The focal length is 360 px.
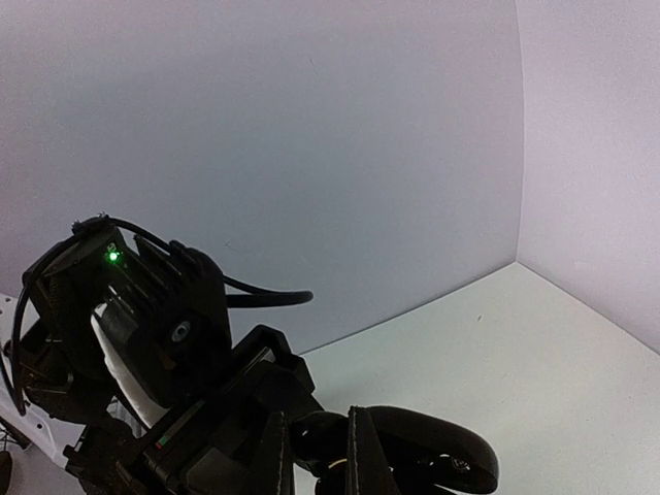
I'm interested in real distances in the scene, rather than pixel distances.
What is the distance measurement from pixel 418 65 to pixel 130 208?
0.444 metres

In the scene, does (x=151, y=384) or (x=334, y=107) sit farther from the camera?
(x=334, y=107)

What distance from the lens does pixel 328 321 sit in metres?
0.578

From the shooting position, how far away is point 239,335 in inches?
20.71

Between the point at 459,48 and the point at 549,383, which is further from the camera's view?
the point at 459,48

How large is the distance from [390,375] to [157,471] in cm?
44.9

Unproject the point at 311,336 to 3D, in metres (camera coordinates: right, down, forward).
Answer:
(-0.018, 0.147, 0.578)

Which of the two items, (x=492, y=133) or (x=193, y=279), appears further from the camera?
(x=492, y=133)

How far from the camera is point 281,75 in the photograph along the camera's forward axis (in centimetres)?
40.5

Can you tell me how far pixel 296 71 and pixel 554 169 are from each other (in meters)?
0.486

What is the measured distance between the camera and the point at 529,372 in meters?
0.451

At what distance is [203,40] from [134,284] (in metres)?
0.385

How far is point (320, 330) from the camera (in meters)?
0.580

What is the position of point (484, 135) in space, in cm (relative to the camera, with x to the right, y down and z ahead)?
(28.1, -19.6, 55.4)

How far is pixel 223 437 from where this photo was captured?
12.5 centimetres

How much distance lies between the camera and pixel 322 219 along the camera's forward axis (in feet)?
1.651

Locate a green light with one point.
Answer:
[111, 255]

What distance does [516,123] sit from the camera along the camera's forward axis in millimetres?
572
